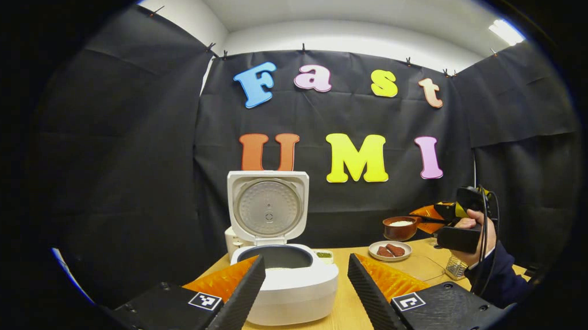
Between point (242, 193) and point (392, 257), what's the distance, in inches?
I get 24.9 inches.
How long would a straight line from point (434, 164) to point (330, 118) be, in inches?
My estimate is 28.5 inches.
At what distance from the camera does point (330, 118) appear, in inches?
Roughly 39.5 inches from the viewpoint.
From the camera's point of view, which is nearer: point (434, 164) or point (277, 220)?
Point (277, 220) is closest.
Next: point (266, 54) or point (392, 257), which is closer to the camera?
Point (392, 257) is closest.
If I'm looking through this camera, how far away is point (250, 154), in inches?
38.0 inches from the camera.
